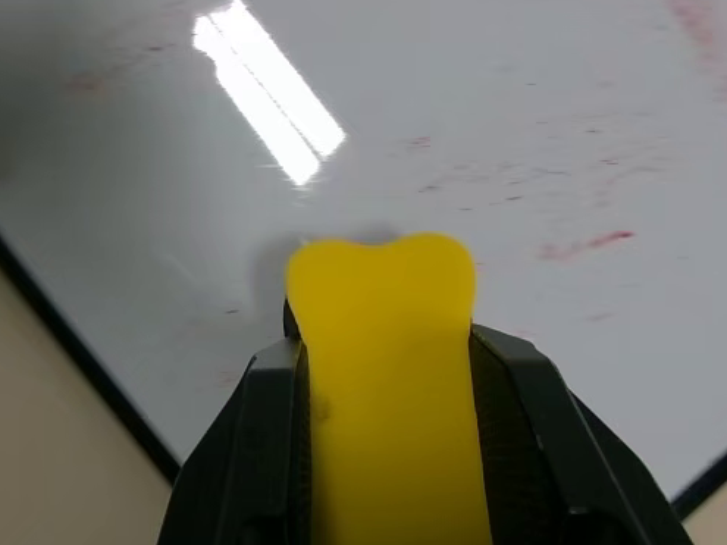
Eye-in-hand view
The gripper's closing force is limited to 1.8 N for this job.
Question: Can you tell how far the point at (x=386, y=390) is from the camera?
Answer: roughly 8.9 centimetres

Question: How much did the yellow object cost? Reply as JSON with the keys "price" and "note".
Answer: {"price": null, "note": "The price can't be told from the photo."}

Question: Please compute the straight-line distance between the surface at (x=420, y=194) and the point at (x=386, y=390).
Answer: roughly 4.9 centimetres

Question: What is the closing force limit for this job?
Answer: The closing force limit is 1.8 N.

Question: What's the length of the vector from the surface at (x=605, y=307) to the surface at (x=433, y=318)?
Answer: roughly 5.3 centimetres

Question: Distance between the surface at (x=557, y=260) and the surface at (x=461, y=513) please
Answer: roughly 6.5 centimetres

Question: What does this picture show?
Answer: A yellow object sits between two black gripper fingers over a shiny white surface with reddish smudges and a dark edge.

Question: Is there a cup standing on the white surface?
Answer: No, there isn't.

